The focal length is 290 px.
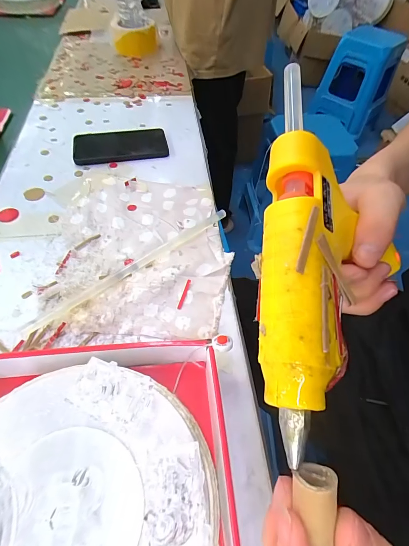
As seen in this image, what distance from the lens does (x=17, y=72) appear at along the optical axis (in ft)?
3.827

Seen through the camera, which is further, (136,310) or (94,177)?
(94,177)

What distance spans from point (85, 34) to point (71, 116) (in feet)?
1.387

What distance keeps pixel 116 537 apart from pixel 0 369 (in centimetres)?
17.6

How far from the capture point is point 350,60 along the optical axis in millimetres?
1709

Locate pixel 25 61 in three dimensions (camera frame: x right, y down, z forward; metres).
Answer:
(-0.695, -0.821, 1.123)

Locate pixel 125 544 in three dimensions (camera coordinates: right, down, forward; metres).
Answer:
(-0.052, 0.179, 0.190)

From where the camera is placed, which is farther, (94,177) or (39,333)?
(94,177)

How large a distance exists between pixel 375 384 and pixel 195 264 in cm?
29.4

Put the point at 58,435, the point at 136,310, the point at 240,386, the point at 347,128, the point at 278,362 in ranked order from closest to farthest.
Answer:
the point at 278,362
the point at 58,435
the point at 240,386
the point at 136,310
the point at 347,128

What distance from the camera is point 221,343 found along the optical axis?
0.267 meters

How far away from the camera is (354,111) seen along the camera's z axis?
1.794 meters

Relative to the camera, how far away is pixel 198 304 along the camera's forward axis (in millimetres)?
347

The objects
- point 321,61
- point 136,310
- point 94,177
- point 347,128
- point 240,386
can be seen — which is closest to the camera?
point 240,386

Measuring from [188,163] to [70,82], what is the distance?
1.287ft

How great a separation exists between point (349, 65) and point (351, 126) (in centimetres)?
34.0

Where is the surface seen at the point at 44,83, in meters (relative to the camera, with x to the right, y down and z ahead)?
(-0.356, -0.422, 0.645)

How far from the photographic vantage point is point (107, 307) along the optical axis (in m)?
0.336

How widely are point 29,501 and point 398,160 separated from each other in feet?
1.268

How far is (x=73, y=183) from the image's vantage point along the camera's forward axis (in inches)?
18.33

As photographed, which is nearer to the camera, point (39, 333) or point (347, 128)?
point (39, 333)

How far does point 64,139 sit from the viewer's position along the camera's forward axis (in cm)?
52.9

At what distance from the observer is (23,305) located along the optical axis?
13.30 inches
